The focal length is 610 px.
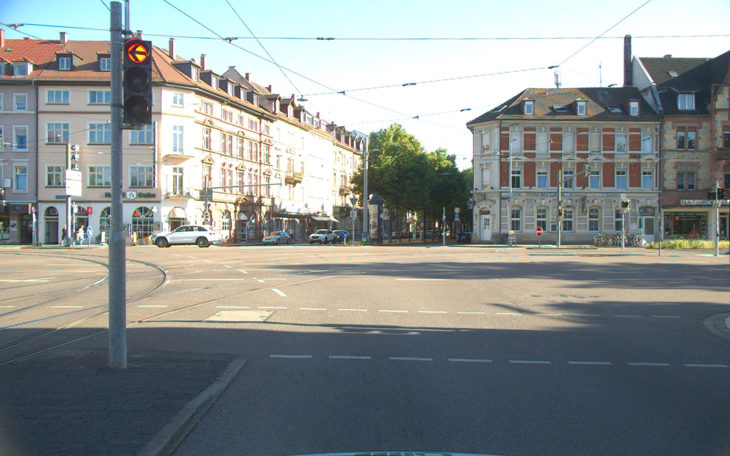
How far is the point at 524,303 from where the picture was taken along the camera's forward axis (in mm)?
12153

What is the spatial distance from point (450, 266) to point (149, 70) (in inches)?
654

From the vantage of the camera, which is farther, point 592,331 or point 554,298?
point 554,298

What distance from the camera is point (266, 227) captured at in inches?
2958

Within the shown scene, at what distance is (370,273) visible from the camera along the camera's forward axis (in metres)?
18.3

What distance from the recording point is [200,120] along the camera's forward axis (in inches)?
2372

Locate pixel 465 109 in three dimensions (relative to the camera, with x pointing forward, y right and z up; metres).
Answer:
(22.67, 3.50, 4.04)

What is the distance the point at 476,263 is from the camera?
23416 millimetres

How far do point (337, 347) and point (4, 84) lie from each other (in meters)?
60.7

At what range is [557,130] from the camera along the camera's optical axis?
190 feet

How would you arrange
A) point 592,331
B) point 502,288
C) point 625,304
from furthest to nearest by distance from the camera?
point 502,288, point 625,304, point 592,331

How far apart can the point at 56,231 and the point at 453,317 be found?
58.6m

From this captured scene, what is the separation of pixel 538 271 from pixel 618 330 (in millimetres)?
10632

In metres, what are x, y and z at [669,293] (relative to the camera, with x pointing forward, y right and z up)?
(14.10, 6.86, -1.52)

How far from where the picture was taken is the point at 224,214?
6564 cm

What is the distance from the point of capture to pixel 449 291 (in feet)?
45.7

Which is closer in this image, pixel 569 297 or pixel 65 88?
pixel 569 297

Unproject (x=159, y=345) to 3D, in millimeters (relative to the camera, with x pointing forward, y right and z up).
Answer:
(7306, -2516, -1382)

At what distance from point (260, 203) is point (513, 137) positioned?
31.1m

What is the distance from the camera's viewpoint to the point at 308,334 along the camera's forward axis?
27.3 feet

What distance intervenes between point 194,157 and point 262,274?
143ft

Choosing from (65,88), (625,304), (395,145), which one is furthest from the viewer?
(395,145)

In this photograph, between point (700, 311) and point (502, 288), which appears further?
point (502, 288)
